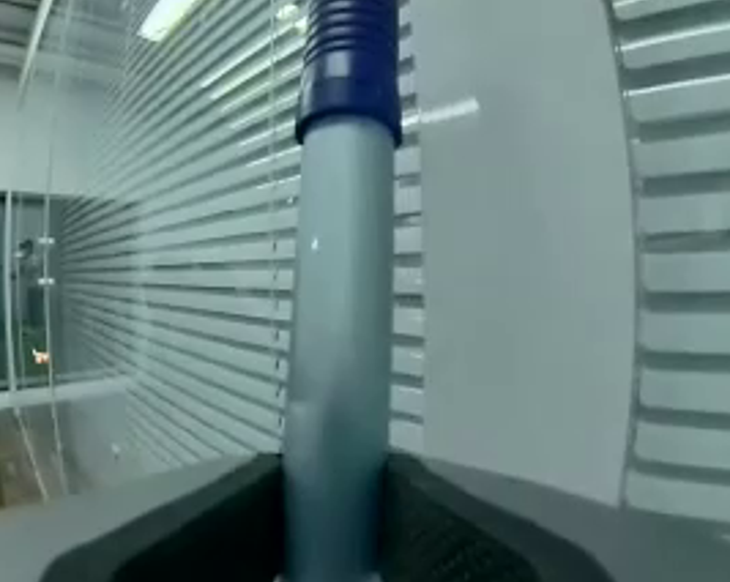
Find the depth of pixel column 231, row 148. Answer in inches. Tell me briefly.

14 inches.

Tell me the distance from the viewpoint to pixel column 444, row 23. Answer in inches. Tell me briefly.

I'd estimate 8 inches.

Is the handle at pixel column 337, row 378 out past 2 inches from the camera? Yes or no?

yes

